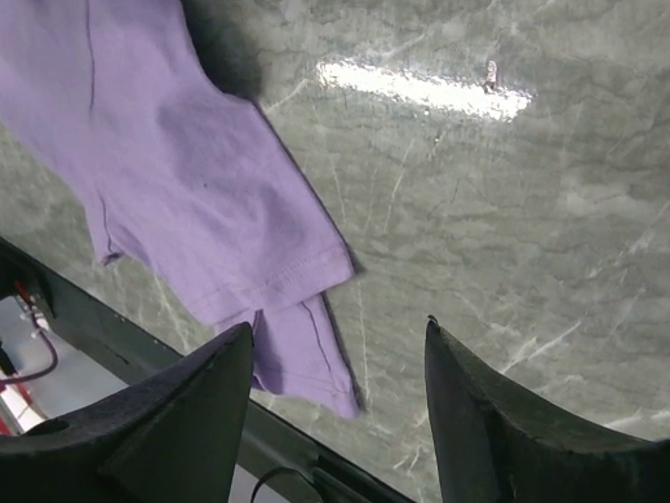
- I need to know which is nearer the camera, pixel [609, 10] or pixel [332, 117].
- It looks like pixel [609, 10] is nearer.
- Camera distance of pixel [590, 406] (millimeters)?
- That's 209 mm.
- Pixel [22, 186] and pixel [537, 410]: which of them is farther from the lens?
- Pixel [22, 186], by depth.
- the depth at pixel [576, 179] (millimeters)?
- About 170 mm.
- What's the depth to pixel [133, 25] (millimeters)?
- The camera is 234 mm from pixel [133, 25].
